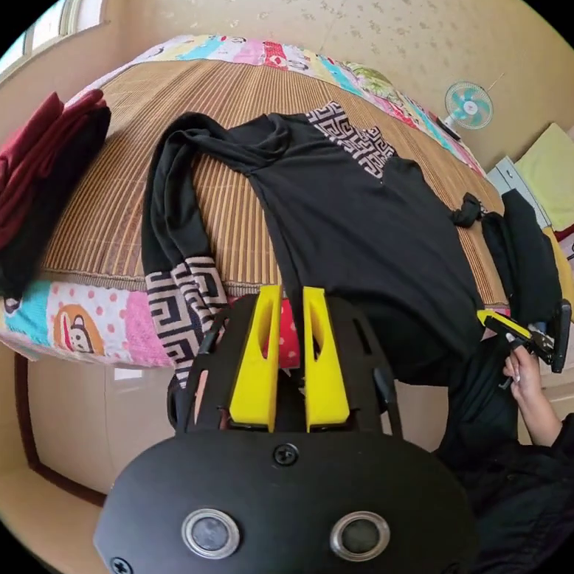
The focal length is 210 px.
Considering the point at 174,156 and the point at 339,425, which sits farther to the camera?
the point at 174,156

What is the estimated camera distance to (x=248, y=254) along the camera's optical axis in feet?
0.716

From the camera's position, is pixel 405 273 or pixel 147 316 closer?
pixel 147 316

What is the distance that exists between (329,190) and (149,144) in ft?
0.955

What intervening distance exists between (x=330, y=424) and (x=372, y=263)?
0.233 m

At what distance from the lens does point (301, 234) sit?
23.9cm

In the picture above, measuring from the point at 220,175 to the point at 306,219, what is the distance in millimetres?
131

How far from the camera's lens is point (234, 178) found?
0.257 m

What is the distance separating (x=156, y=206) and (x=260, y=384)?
0.237 meters

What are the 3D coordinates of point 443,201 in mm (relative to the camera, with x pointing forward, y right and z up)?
(443, 419, 235)

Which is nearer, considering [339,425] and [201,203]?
[339,425]

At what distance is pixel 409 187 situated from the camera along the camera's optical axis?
363mm

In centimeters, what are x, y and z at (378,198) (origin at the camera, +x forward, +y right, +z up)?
(30.7, 15.0, 14.6)

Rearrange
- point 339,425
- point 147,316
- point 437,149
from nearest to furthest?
point 339,425 < point 147,316 < point 437,149

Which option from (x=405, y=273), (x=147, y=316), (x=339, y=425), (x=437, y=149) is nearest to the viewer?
(x=339, y=425)

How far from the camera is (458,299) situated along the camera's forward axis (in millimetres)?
293

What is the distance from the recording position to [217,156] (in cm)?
26.0

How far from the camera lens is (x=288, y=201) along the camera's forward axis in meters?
0.258

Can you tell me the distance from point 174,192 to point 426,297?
366mm

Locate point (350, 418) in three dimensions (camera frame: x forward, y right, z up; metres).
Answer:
(0.060, 0.021, -0.045)

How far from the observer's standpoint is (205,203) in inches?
9.11

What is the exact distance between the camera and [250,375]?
0.240ft

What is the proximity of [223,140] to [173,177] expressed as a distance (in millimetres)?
102
